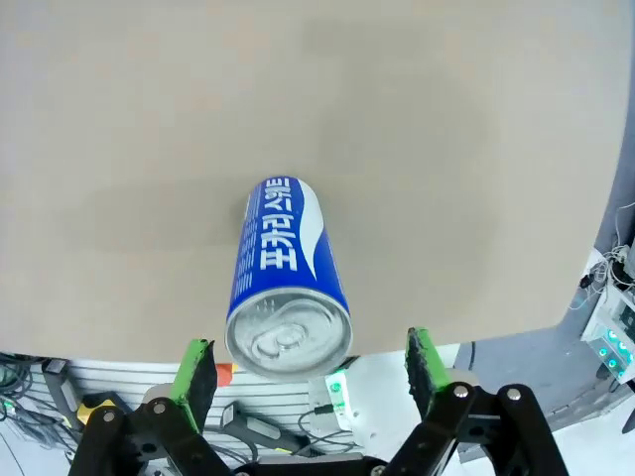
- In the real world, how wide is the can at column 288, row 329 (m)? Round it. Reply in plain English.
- The real width of the can at column 288, row 329 is roughly 0.05 m.
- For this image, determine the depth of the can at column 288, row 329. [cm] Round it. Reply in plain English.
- The z-distance from the camera to the can at column 288, row 329 is 14 cm.
